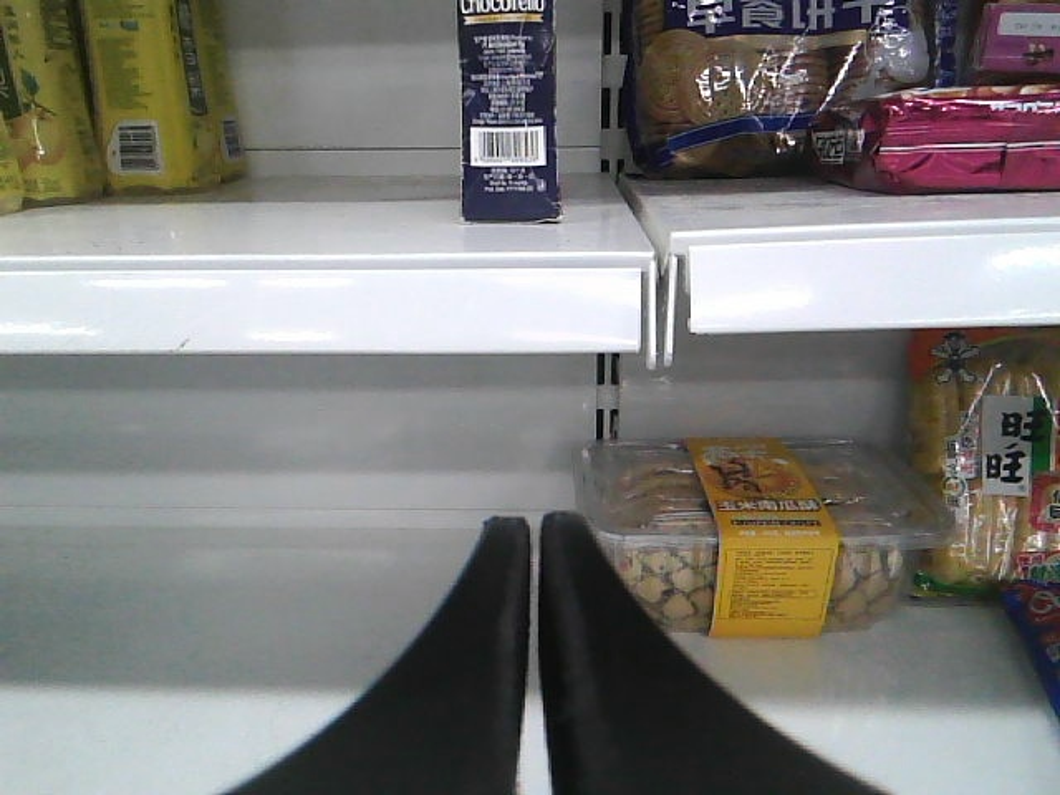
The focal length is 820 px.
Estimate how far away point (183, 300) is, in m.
0.28
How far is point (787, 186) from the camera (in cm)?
43.1
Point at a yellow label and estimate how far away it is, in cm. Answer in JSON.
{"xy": [762, 530], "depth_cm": 50.8}
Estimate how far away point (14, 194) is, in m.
0.41
